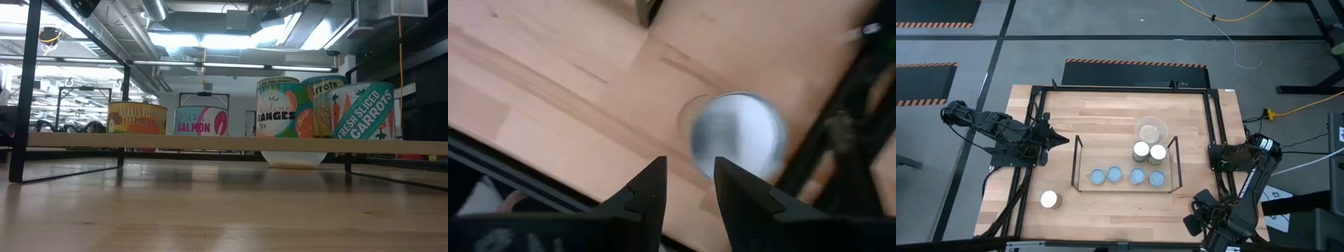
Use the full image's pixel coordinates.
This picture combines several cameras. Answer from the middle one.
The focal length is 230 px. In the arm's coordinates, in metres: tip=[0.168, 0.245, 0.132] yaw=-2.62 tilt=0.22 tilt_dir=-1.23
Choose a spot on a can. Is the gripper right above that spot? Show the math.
Can: at (738, 136)
Spot straight below the gripper: (687, 144)
Offset right in the picture ~ 0.034 m
Offset up in the picture ~ 0.005 m
Picture right, in the arm's axes = (cos(yaw), sin(yaw)) = (cos(-2.62), sin(-2.62)) = (-0.867, -0.498)
Picture up, in the arm's axes = (-sin(yaw), cos(yaw)) = (0.498, -0.867)
Move = offset right * picture right + offset up * picture up = 0.034 * (-0.867, -0.498) + 0.005 * (0.498, -0.867) = (-0.027, -0.021) m
New position = tip + move = (0.168, 0.245) + (-0.027, -0.021) = (0.141, 0.224) m
Distance to move = sqrt((-0.027)**2 + (-0.021)**2) = 0.034 m
Lined up (within 0.02 m)? 0.034 >= 0.02, so no
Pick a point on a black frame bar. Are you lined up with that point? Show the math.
Black frame bar: at (829, 105)
Spot straight below the gripper: (687, 144)
Offset right in the picture ~ 0.164 m
Offset up in the picture ~ 0.020 m
Picture right, in the arm's axes = (cos(yaw), sin(yaw)) = (cos(-2.62), sin(-2.62)) = (-0.867, -0.498)
Picture up, in the arm's axes = (-sin(yaw), cos(yaw)) = (0.498, -0.867)
Move = offset right * picture right + offset up * picture up = 0.164 * (-0.867, -0.498) + 0.020 * (0.498, -0.867) = (-0.132, -0.099) m
New position = tip + move = (0.168, 0.245) + (-0.132, -0.099) = (0.036, 0.146) m
Distance to move = sqrt((-0.132)**2 + (-0.099)**2) = 0.165 m
Lined up (within 0.02 m)? 0.165 >= 0.02, so no
